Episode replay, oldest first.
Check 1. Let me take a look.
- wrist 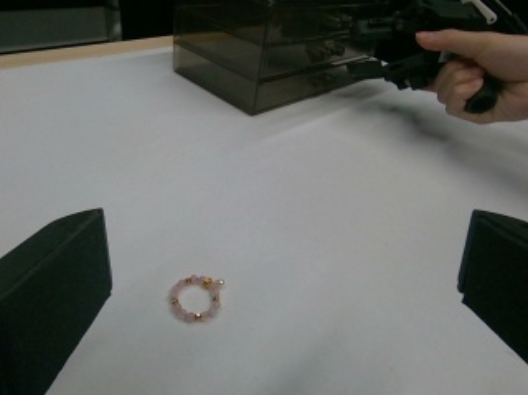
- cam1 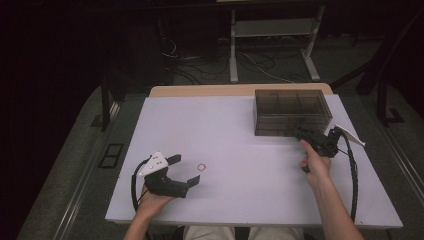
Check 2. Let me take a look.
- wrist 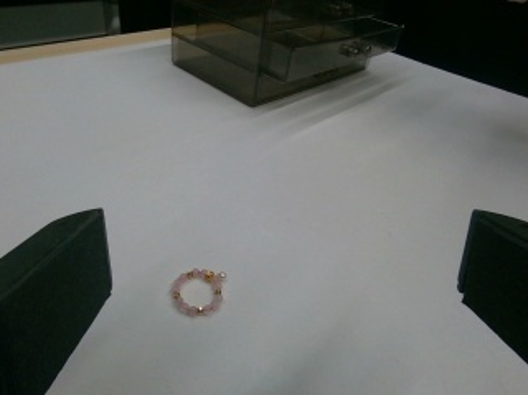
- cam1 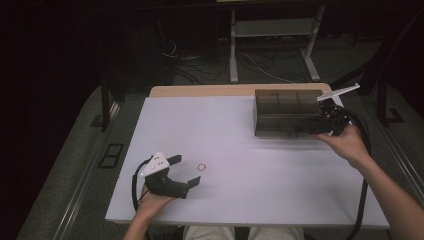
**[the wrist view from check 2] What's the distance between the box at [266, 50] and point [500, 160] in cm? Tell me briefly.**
The 3D distance between the box at [266, 50] and point [500, 160] comes to 25.3cm.

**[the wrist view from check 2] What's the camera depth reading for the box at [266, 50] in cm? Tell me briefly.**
Looking through the camera, the box at [266, 50] is about 32.7cm away.

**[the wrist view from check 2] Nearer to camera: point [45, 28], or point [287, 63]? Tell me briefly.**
Out of point [45, 28] and point [287, 63], closest to the camera is point [287, 63].

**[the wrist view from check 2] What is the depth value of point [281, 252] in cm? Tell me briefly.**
The camera sees point [281, 252] at a depth of 22.0cm.

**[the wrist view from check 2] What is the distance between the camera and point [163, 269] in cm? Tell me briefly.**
Measured from the camera, point [163, 269] is 19.7cm away.

